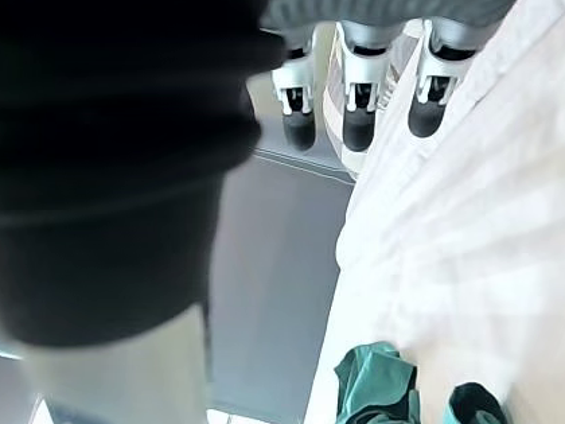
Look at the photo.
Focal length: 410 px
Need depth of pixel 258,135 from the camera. Approx. 65 mm
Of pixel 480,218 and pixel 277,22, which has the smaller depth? Pixel 277,22
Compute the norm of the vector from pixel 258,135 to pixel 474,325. Approx. 369 mm
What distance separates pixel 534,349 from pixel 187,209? Approx. 298 mm
